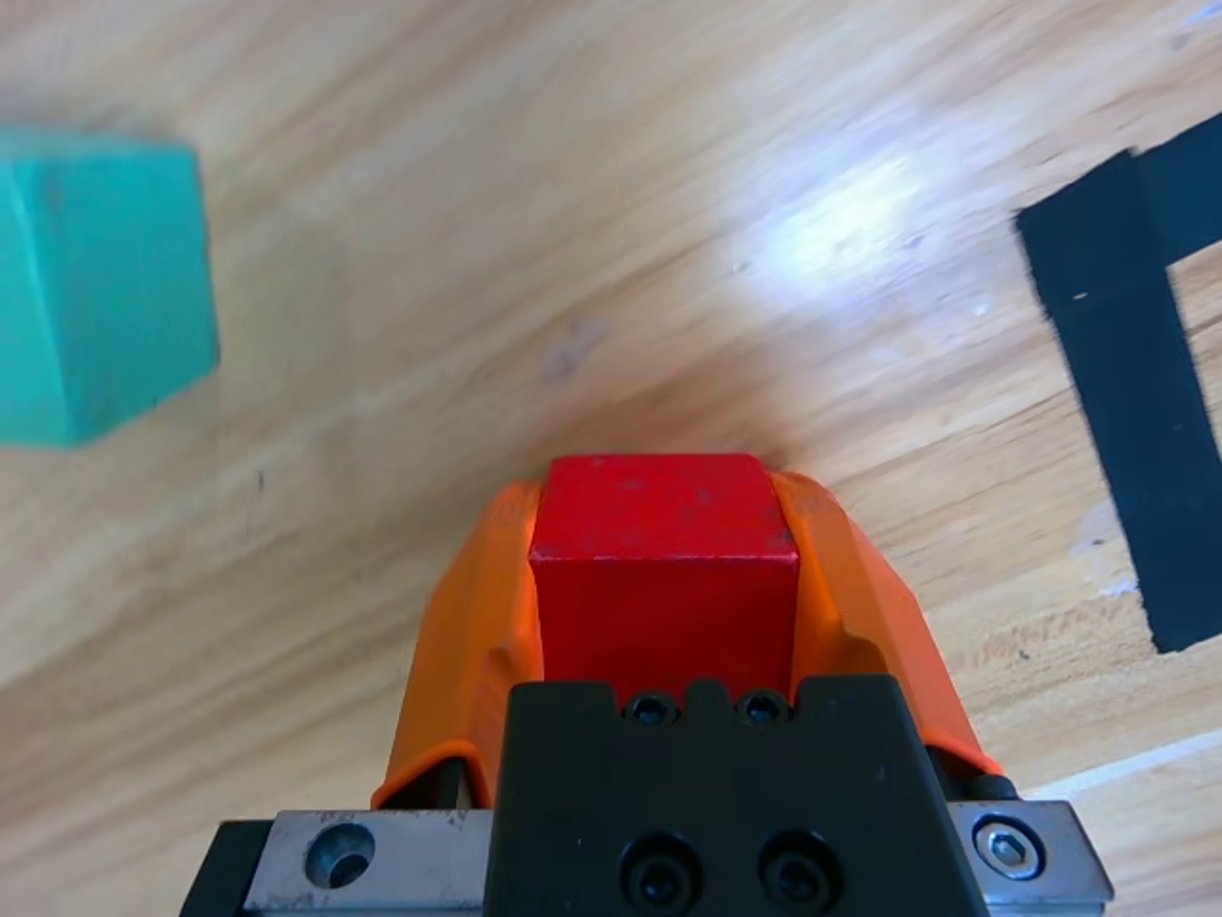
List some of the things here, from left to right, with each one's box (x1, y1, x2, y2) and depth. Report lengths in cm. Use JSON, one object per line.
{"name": "teal block", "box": [0, 128, 220, 445], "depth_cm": 11.0}
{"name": "black tape", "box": [1016, 118, 1222, 651], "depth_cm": 12.7}

